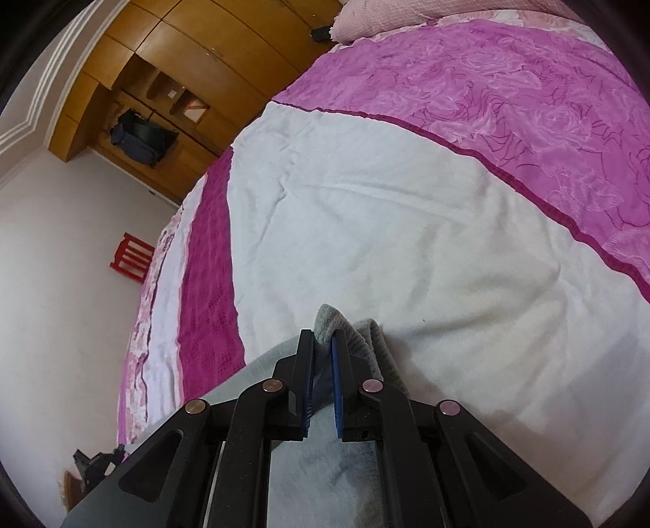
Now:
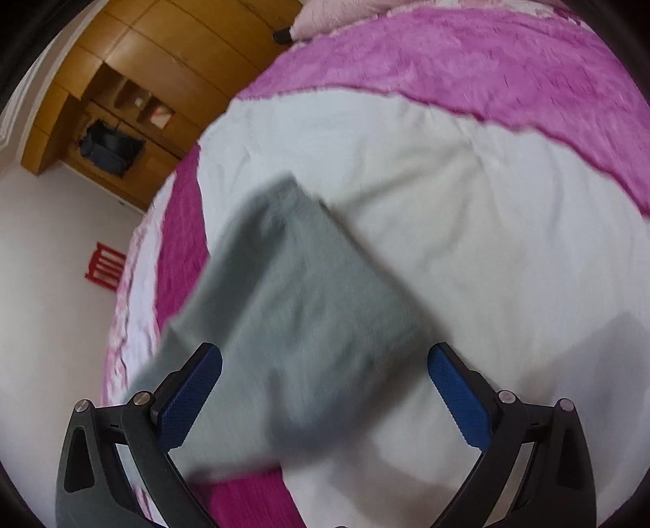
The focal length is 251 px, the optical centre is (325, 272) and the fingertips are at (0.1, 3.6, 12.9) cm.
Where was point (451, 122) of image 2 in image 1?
[540, 227]
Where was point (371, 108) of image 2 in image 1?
[437, 163]
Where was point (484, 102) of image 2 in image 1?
[581, 203]
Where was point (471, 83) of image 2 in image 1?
[566, 162]
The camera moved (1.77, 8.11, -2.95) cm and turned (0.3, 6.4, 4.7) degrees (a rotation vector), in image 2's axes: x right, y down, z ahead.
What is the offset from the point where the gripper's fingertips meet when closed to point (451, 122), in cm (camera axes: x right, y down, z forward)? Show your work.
In image 1: (540, 227)
Lens distortion: too large to triangulate
Depth ≈ 15.2 cm
Right of the camera ≈ 9.8 cm
Down from the camera ≈ -11.7 cm
From the fingertips = (right, down, depth) - fingertips = (9.8, -11.7, 15.2) - (0.1, 3.6, 12.9) = (9.7, -15.3, 2.3) cm
Between the fingers? no
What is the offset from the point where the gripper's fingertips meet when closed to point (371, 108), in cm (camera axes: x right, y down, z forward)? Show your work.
In image 1: (437, 163)
Lens distortion: too large to triangulate
Depth ≈ 21.9 cm
Right of the camera ≈ 4.8 cm
Down from the camera ≈ -17.3 cm
From the fingertips = (right, down, depth) - fingertips = (4.8, -17.3, 21.9) - (0.1, 3.6, 12.9) = (4.7, -20.9, 9.0) cm
Between the fingers? no
